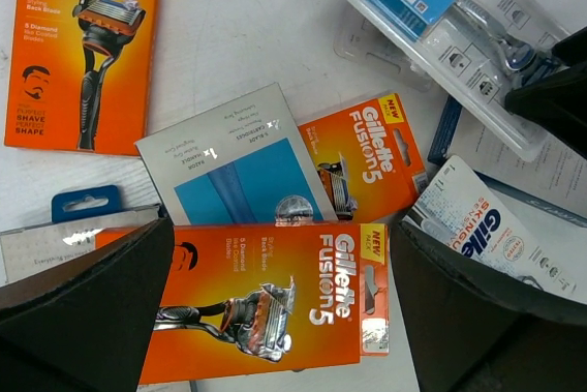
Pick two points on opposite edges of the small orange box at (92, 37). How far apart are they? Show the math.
Actual size ~ 10.0 cm
Edge pixels: (13, 31), (152, 43)
Apparent size = sqrt((152 - 13)**2 + (43 - 31)**2) = 140 px
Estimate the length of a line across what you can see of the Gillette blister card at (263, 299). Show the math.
Actual size ~ 9.9 cm
Edge pixels: (261, 225), (265, 371)
Apparent size = sqrt((265 - 261)**2 + (371 - 225)**2) = 146 px
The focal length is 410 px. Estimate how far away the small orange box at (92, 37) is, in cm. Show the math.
Distance = focal length * actual size / apparent size = 410 * 10.0 / 140 = 29.3 cm
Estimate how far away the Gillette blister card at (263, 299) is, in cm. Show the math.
Distance = focal length * actual size / apparent size = 410 * 9.9 / 146 = 27.8 cm
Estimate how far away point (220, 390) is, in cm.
34.6
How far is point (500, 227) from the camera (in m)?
0.371
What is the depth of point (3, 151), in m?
0.320
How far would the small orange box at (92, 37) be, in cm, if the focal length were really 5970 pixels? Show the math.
Distance = focal length * actual size / apparent size = 5970 * 10.0 / 140 = 426.4 cm
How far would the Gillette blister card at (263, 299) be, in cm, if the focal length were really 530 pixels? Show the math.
Distance = focal length * actual size / apparent size = 530 * 9.9 / 146 = 35.9 cm
